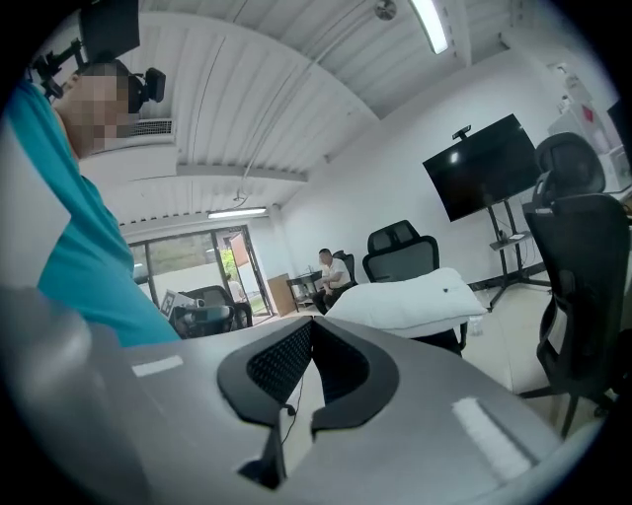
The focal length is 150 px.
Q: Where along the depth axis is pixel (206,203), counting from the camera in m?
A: 2.63 meters.
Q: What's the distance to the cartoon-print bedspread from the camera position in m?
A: No cartoon-print bedspread in view.
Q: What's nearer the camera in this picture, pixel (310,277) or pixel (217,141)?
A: Pixel (217,141).
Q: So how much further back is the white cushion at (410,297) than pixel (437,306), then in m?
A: 0.10 meters.
